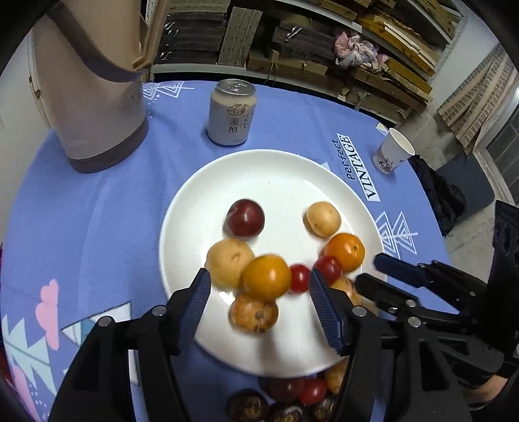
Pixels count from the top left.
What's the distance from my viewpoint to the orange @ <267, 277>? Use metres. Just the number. 0.139
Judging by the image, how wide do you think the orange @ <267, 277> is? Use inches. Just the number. 1.5
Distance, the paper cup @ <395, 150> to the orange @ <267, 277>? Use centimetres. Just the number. 35.6
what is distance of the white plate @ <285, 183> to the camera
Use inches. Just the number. 10.3
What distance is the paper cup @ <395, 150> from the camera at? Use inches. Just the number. 12.1
